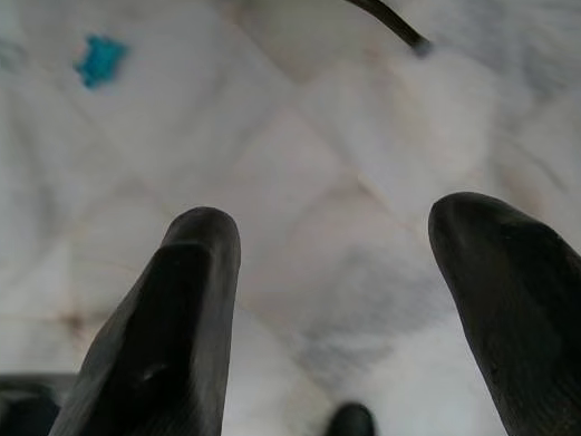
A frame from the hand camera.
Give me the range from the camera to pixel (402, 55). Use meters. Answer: 0.760 m
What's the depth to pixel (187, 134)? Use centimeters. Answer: 78.4 cm
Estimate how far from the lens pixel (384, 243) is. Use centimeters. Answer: 66.2 cm
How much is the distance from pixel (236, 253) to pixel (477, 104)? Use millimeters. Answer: 743 mm
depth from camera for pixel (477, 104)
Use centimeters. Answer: 74.1 cm
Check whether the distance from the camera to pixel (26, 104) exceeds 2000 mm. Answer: no
